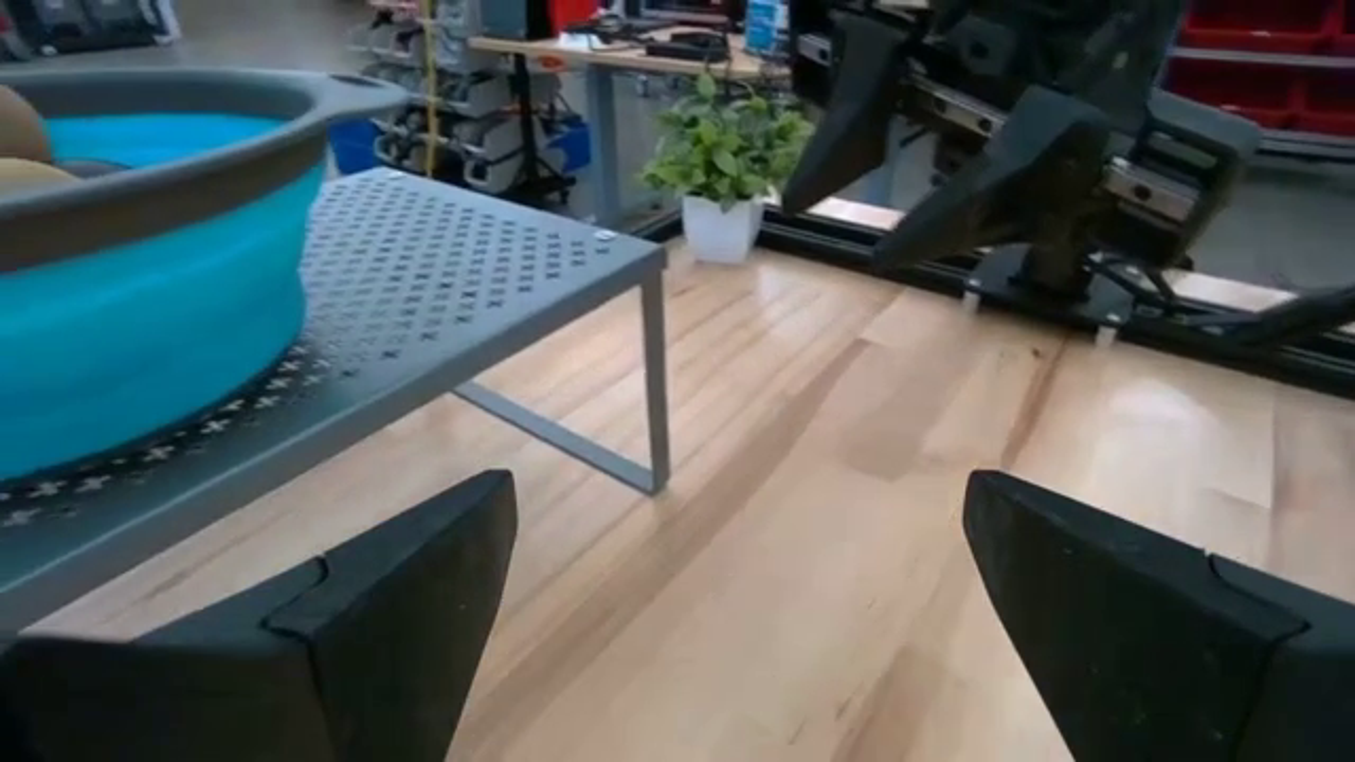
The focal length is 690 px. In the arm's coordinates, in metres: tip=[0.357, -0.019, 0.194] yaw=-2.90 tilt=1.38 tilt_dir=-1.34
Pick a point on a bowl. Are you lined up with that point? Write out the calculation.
Bowl: at (128, 276)
Where the gripper would land if lowered straight down: below the picture
Offset right in the picture ≈ -0.138 m
Offset up in the picture ≈ 0.063 m
Picture right, in the arm's axes = (cos(yaw), sin(yaw)) = (cos(-2.90), sin(-2.90)) = (-0.971, -0.239)
Picture up, in the arm's axes = (-sin(yaw), cos(yaw)) = (0.239, -0.971)
Move = offset right · picture right + offset up · picture up = -0.138 · (-0.971, -0.239) + 0.063 · (0.239, -0.971) = (0.149, -0.028) m
Goal = tip + move = (0.357, -0.019) + (0.149, -0.028) = (0.506, -0.047) m
Length of the move = √(0.149² + (-0.028)²) = 0.152 m
Lined up (within 0.02 m)? 0.152 ≥ 0.02, so no
